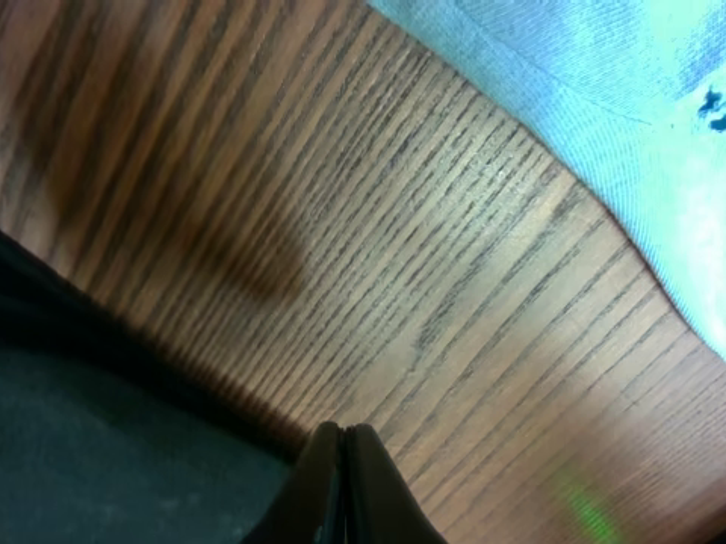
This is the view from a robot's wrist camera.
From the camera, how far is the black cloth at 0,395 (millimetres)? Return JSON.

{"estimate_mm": 107}

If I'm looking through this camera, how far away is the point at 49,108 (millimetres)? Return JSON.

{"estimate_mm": 80}

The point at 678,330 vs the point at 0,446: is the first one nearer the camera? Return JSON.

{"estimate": false}

